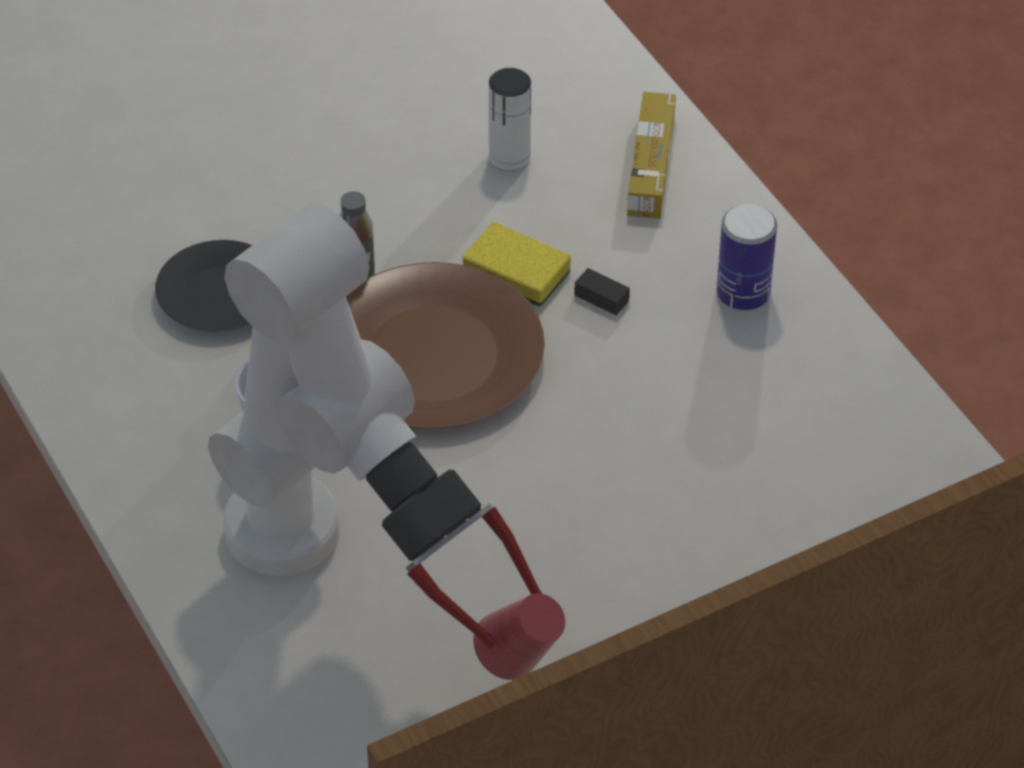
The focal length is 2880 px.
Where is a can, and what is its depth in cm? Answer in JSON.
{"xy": [509, 118], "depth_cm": 356.1}
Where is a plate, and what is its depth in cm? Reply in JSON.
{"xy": [451, 338], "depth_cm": 343.5}
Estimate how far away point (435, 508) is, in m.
2.96
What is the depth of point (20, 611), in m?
4.14
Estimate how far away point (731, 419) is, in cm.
335.6
